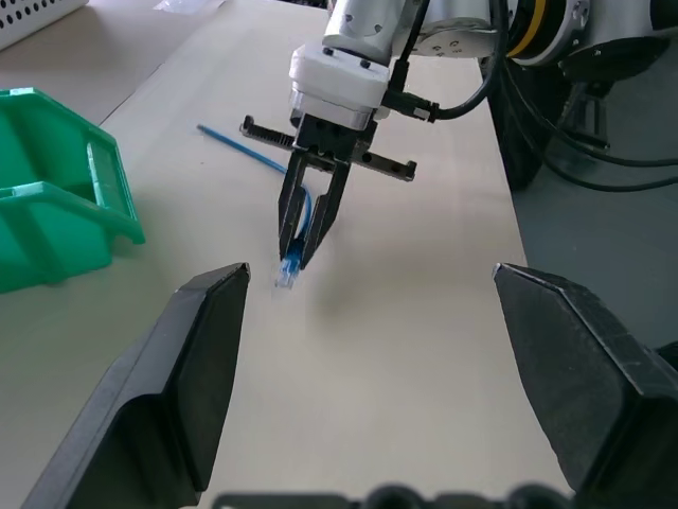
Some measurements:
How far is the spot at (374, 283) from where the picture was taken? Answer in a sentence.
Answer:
The spot at (374, 283) has a depth from the camera of 28.9 centimeters.
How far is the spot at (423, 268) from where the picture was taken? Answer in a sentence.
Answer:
The spot at (423, 268) has a depth from the camera of 30.4 centimeters.
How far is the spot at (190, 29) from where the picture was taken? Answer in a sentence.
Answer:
The spot at (190, 29) has a depth from the camera of 53.8 centimeters.
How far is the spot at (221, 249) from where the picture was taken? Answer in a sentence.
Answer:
The spot at (221, 249) has a depth from the camera of 29.2 centimeters.
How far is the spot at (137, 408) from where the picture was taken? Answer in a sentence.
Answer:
The spot at (137, 408) has a depth from the camera of 6.0 centimeters.
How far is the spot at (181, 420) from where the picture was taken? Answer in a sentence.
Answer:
The spot at (181, 420) has a depth from the camera of 6.3 centimeters.
